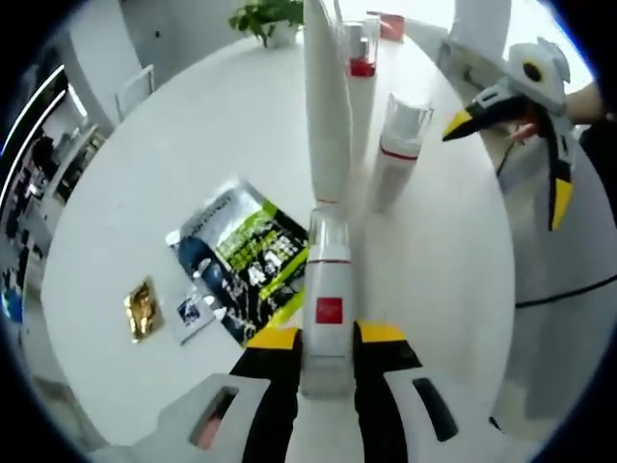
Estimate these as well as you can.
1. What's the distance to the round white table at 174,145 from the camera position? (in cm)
29.4 centimetres
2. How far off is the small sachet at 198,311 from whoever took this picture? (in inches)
6.5 inches
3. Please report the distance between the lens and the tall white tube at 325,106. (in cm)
8.8 centimetres
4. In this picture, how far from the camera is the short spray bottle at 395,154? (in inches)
4.9 inches
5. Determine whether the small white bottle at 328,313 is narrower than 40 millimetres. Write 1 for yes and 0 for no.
1
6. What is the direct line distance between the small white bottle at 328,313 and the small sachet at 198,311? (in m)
0.138 metres
